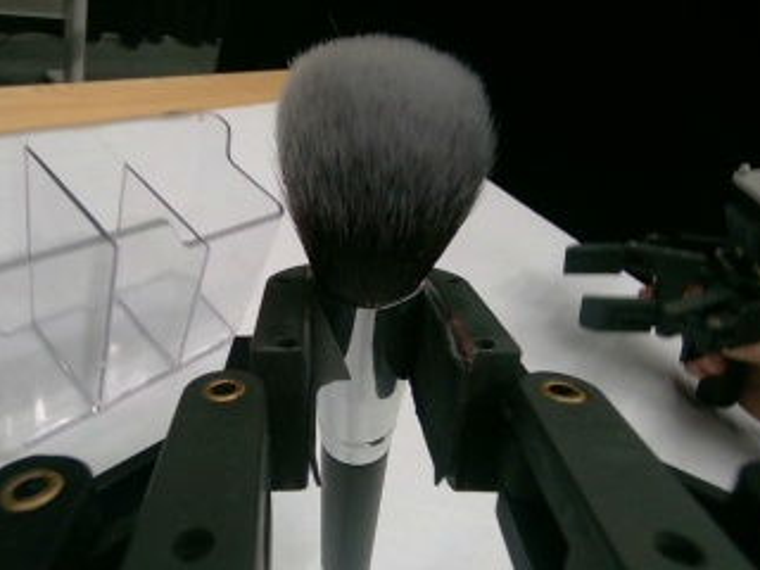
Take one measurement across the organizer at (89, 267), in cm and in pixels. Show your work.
Physical size ≈ 11.5 cm
Edges: (66, 129), (133, 391)
Apparent size = √((133 − 66)² + (391 − 129)²) = 270 px
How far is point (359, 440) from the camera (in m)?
0.11
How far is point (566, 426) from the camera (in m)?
0.06
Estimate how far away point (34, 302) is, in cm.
15.4
